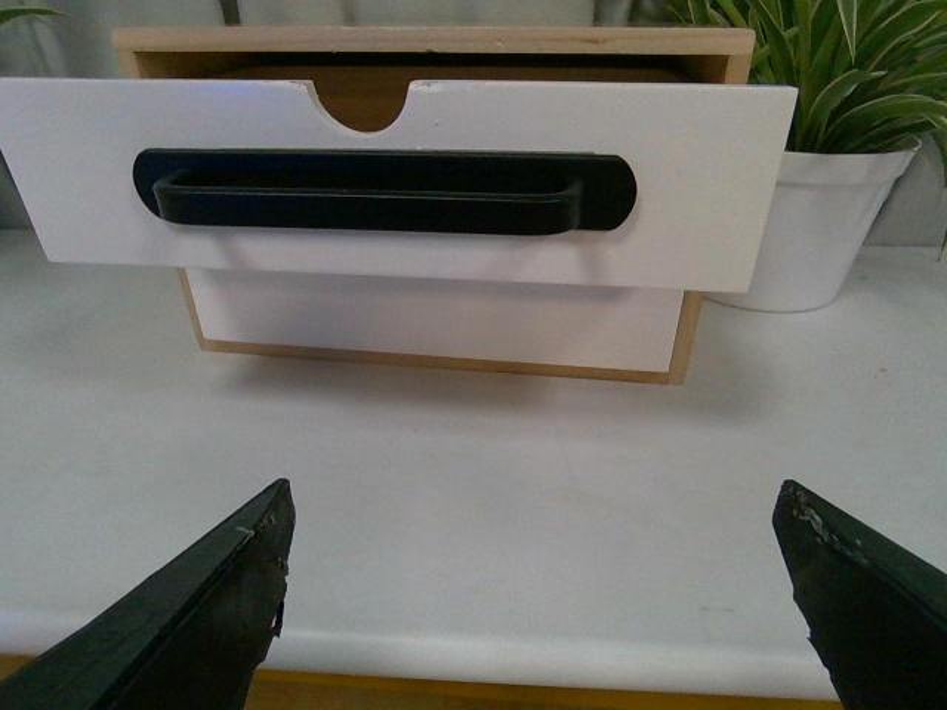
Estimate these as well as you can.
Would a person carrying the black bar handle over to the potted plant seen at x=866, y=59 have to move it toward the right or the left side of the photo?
right

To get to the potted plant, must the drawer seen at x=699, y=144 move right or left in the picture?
right

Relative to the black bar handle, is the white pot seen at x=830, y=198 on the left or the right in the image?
right

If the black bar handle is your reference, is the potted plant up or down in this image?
up

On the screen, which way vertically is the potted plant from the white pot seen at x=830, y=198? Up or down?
up

